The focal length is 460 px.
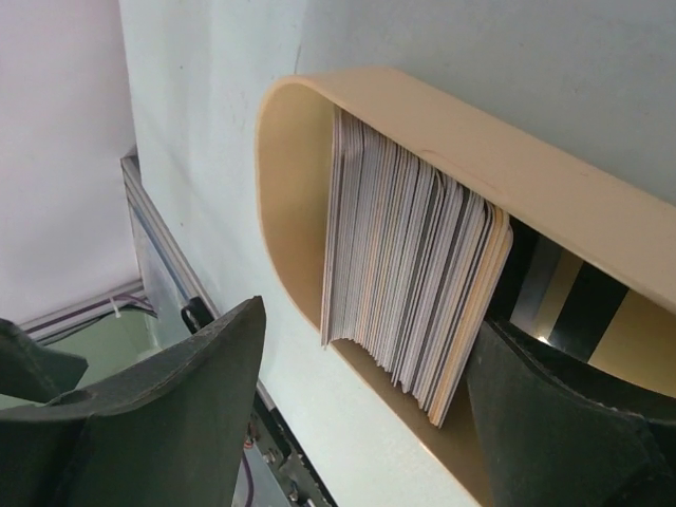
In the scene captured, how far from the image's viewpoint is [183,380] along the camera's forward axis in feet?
0.272

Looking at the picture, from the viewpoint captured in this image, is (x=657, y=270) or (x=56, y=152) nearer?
(x=657, y=270)

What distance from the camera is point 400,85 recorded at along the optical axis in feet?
0.474

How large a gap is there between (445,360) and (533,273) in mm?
39

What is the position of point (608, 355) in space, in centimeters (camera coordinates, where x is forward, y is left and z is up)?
(12.2, -7.6, -2.9)

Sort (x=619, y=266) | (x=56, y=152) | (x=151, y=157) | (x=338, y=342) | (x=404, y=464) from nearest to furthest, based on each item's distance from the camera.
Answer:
(x=619, y=266), (x=338, y=342), (x=404, y=464), (x=151, y=157), (x=56, y=152)

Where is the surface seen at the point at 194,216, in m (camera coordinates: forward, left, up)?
(0.426, 0.131, 0.034)

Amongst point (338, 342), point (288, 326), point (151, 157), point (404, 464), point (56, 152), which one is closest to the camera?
point (338, 342)

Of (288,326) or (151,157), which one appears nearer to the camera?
(288,326)

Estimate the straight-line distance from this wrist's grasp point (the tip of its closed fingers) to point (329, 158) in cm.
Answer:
7.4

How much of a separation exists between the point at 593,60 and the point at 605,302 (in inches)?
2.50

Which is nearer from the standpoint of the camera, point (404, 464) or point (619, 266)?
point (619, 266)

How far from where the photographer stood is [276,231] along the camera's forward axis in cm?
20.3

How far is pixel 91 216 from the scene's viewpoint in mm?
628

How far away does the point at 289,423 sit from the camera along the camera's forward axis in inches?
16.63

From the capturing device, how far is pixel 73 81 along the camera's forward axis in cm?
47.6

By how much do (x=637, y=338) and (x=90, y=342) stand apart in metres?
0.865

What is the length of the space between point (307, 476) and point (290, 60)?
14.51 inches

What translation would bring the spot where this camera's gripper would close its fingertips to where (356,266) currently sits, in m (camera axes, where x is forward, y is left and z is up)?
(0.013, 0.001, 0.012)

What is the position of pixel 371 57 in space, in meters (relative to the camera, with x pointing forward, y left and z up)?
(0.173, -0.013, 0.075)

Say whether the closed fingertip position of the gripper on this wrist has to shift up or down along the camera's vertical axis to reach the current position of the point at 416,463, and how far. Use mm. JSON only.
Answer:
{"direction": "down", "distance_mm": 102}

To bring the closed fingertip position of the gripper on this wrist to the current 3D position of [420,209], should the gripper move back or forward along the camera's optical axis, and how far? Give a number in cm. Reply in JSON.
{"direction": "back", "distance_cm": 2.0}

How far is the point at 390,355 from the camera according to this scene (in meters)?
0.164

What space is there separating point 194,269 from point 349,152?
1.277 feet

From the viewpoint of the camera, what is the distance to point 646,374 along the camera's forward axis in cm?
11.5

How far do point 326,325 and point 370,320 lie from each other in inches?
0.97

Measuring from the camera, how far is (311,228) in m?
0.208
